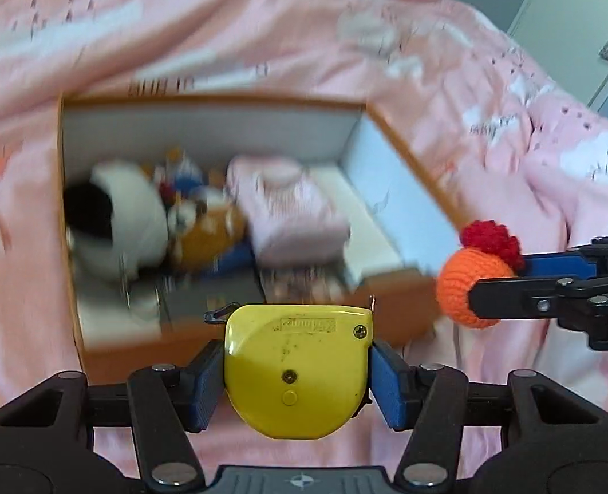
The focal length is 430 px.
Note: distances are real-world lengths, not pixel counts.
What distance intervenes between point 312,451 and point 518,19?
276.2 centimetres

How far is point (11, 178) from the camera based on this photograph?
0.311 meters

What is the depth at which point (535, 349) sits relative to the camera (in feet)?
1.078

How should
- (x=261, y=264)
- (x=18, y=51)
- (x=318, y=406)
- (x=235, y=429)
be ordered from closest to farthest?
(x=318, y=406)
(x=235, y=429)
(x=261, y=264)
(x=18, y=51)

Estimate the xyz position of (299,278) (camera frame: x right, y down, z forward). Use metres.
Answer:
(-0.003, 0.025, 0.341)

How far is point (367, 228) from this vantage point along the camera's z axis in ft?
1.338

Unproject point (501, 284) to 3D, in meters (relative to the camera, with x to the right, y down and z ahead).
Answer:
(0.081, 0.015, 0.162)

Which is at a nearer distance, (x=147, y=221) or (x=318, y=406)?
(x=318, y=406)

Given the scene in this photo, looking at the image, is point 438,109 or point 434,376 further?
point 438,109

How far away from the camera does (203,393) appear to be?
0.106 meters

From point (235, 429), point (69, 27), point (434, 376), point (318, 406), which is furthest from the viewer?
point (69, 27)

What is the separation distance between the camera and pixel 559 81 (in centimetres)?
195.7

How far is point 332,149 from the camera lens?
0.446m

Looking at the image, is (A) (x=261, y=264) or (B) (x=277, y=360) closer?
(B) (x=277, y=360)

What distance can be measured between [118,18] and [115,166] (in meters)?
0.272

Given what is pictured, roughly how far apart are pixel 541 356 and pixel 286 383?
0.292m

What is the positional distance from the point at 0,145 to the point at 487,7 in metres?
2.578

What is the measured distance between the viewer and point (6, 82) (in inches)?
13.09

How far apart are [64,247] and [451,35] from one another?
1153 millimetres

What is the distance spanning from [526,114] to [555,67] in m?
1.711

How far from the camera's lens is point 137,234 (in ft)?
0.900

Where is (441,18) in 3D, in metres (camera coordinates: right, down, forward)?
(0.413, -0.689, 1.111)

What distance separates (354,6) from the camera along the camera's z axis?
0.653 meters
